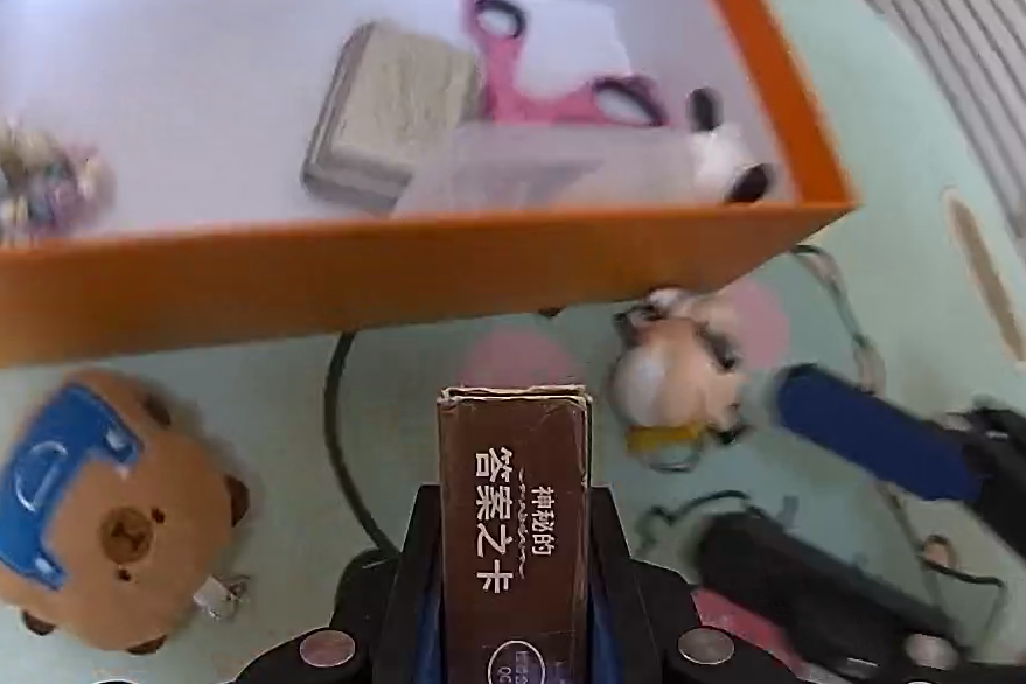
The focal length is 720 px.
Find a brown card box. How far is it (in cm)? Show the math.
Location: (515, 576)
Edge pixels: (442, 585), (586, 582)
Apparent size = sqrt((586 - 442)**2 + (585 - 582)**2) = 144 px
Actual size ~ 1.7 cm
Distance from the camera = focal length * actual size / apparent size = 720 * 1.7 / 144 = 8.5 cm
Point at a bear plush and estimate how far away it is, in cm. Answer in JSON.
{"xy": [110, 517], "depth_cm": 11.9}
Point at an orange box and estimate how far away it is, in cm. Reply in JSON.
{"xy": [326, 295], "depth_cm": 14.8}
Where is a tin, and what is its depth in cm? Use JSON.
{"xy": [390, 114], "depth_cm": 18.3}
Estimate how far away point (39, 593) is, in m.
0.11
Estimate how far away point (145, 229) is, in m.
0.17
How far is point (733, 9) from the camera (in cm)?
20.4
